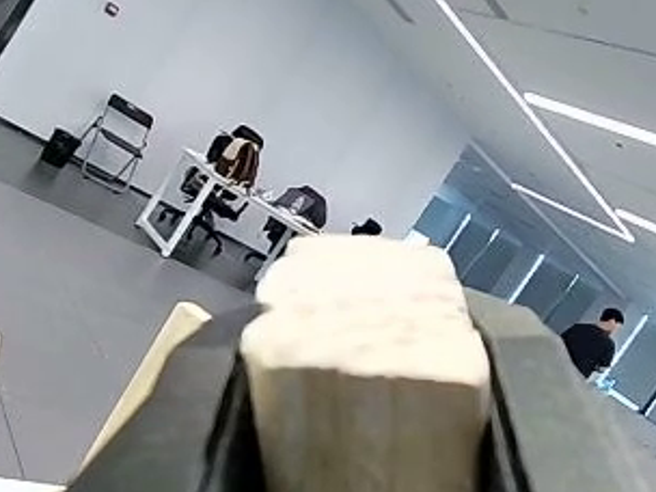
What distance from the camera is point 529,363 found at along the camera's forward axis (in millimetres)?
65

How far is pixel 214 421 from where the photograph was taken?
0.206ft

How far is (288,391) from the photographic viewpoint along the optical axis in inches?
2.55

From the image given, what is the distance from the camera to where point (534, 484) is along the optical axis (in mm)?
51

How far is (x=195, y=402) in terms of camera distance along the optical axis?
65 millimetres

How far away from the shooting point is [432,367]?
63mm

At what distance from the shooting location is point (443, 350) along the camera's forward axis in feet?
0.22

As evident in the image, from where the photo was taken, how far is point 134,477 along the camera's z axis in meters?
0.06
